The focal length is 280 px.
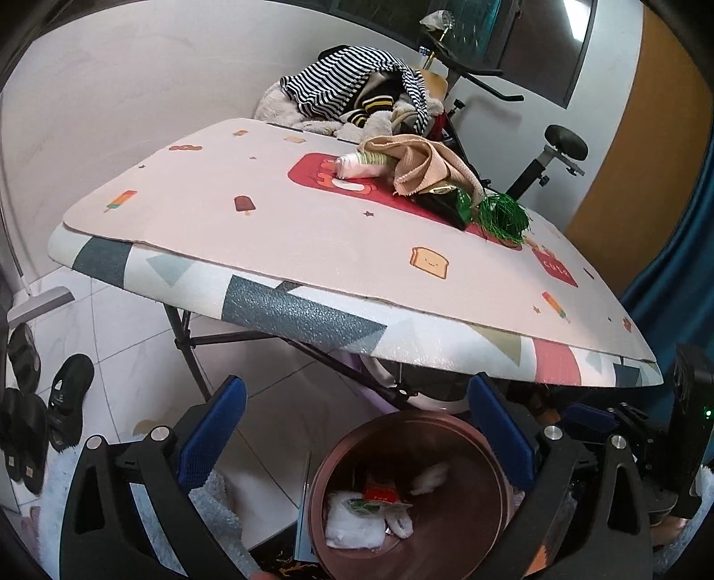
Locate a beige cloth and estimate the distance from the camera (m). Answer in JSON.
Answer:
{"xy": [429, 165], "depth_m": 0.328}

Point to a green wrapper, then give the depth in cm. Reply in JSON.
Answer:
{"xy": [464, 203], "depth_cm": 35.0}

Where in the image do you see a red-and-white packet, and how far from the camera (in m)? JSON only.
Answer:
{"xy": [379, 493], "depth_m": 0.376}

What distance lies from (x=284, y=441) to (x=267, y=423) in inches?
2.33

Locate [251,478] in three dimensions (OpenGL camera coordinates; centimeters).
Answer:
(-22.0, -39.1, -46.4)

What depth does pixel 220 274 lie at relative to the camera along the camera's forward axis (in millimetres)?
190

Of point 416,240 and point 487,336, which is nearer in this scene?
point 487,336

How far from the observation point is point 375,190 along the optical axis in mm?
369

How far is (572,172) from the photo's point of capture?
0.758 m

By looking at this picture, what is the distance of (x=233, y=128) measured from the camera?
0.470m

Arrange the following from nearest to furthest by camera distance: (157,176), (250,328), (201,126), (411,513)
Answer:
(250,328)
(157,176)
(411,513)
(201,126)

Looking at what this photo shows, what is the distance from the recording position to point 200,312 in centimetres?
17.4

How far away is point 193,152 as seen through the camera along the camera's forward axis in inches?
13.44

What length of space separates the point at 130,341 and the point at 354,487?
2.274ft

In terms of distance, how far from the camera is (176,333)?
0.359m

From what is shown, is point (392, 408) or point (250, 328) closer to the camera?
point (250, 328)

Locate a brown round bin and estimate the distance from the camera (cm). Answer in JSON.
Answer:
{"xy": [491, 482], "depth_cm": 27.6}

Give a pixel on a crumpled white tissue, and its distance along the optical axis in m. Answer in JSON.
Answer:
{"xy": [429, 478], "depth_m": 0.376}

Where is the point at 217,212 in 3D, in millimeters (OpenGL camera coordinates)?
(-137, 83, -239)

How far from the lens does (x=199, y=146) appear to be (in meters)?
0.365

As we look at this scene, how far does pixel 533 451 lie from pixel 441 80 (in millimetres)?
1284

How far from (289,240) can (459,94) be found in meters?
1.574

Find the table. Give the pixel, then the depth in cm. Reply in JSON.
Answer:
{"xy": [268, 223], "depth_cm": 24.6}
